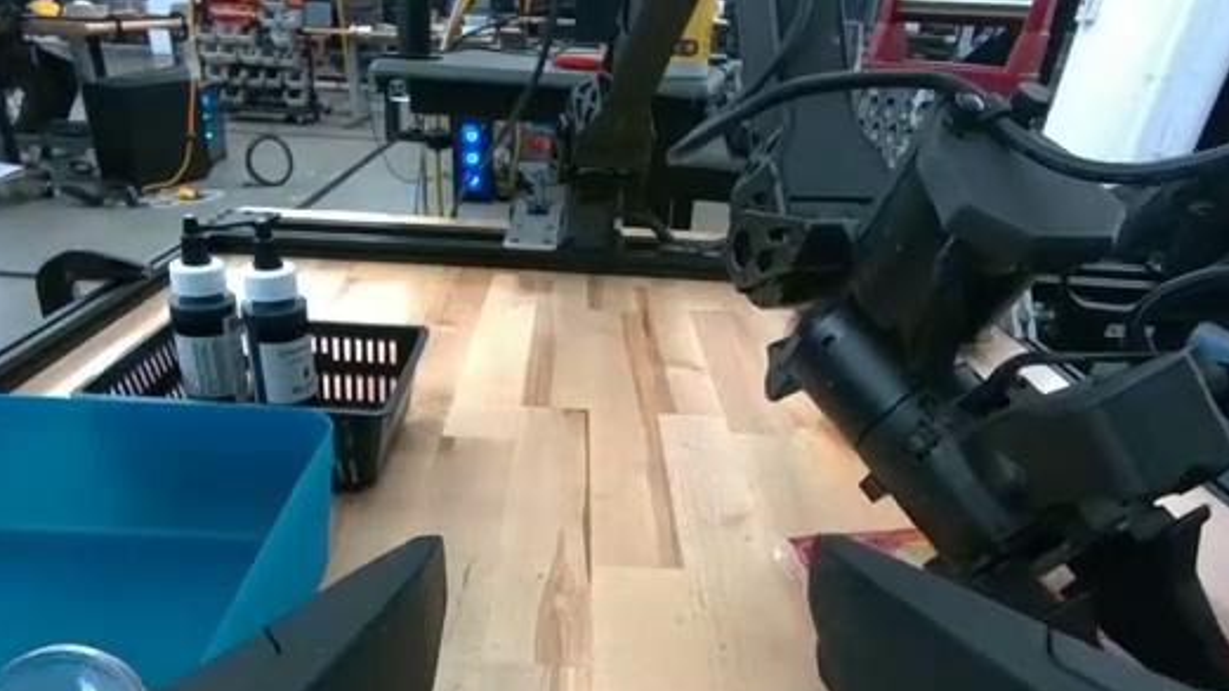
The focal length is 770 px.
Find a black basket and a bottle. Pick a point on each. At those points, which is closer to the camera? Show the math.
Black basket: pixel (364, 352), depth ≈ 45.6 cm
Bottle: pixel (204, 303), depth ≈ 40.0 cm
Depths: 40.0 < 45.6
Closer to the camera: bottle
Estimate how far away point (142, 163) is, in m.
4.30
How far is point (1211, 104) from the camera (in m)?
3.04
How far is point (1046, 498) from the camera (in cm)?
25.4
